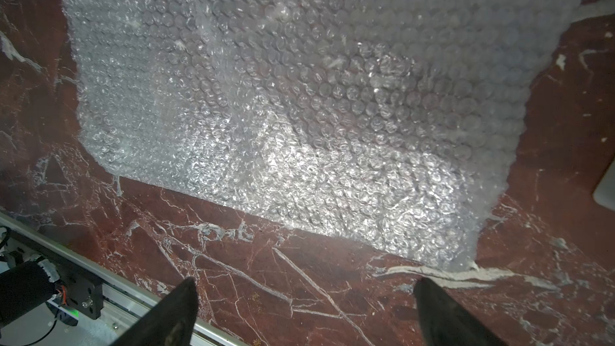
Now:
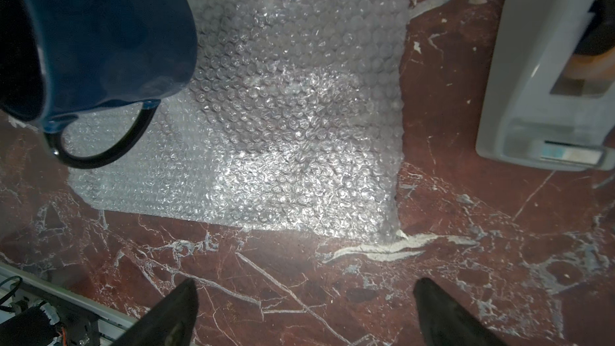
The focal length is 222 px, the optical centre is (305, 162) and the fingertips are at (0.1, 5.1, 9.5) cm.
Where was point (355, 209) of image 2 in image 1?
[430, 232]
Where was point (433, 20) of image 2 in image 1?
[594, 32]
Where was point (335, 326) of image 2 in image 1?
[372, 336]
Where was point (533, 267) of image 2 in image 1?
[611, 323]
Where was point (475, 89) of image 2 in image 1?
out of view
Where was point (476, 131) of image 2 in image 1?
[602, 175]
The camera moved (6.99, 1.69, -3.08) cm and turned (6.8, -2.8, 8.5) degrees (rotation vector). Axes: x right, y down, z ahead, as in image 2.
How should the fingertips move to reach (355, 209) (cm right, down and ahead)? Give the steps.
In image 1: (430, 232)
Lens distortion: small
With the camera's turn undone = (430, 232) rotated by (-6.8, 2.8, -8.5) degrees = (462, 243)
Disparity in x = 462 - 355 = 107 px
Pixels from centre = 462 - 305 = 157 px
Depth = (focal length * move right - pixels from centre * move ahead) / disparity = (222 * 6.99 - 157 * (-3.08)) / 107 = (1551.78 - (-483.56)) / 107 = 2035.34 / 107 = 19.0 cm
Right of the camera: about 4.3 cm
Down from the camera: about 3.7 cm
From the fingertips = (right, down, depth) - fingertips = (4.3, 3.7, 19.0) - (0.1, 5.1, 9.5) = (4.2, -1.4, 9.5) cm
Would closing now pinch that exact spot? no
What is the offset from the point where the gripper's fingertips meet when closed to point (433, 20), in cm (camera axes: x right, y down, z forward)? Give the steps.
In image 1: (594, 32)
Lens distortion: small
With the camera's turn undone = (594, 32) rotated by (-6.8, 2.8, -8.5) degrees = (581, 18)
Disparity in x = 581 - 433 = 148 px
Pixels from centre = 581 - 305 = 276 px
Depth = (focal length * move right - pixels from centre * move ahead) / disparity = (222 * 6.99 - 276 * (-3.08)) / 148 = (1551.78 - (-850.08)) / 148 = 2401.86 / 148 = 16.2 cm
Right of the camera: about 9.3 cm
Down from the camera: about -9.7 cm
From the fingertips = (right, down, depth) - fingertips = (9.3, -9.7, 16.2) - (0.1, 5.1, 9.5) = (9.2, -14.8, 6.7) cm
Would closing now pinch that exact spot? no
